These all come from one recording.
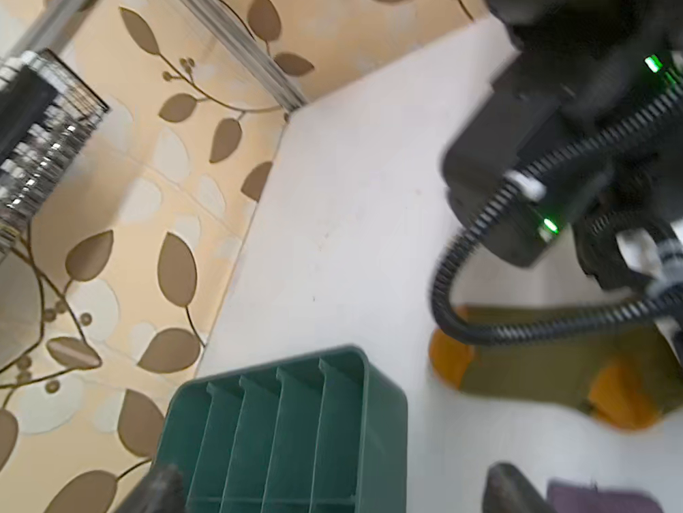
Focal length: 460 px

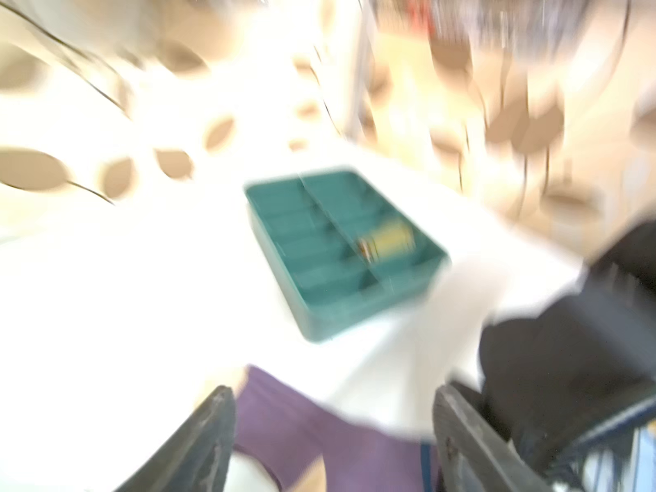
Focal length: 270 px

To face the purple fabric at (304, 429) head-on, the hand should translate 0.031 m left and 0.205 m down.
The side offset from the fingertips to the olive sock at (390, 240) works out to 0.089 m right.
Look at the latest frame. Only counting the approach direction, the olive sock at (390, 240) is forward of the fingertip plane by 0.322 m.
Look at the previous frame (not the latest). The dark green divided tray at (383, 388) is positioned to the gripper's right.
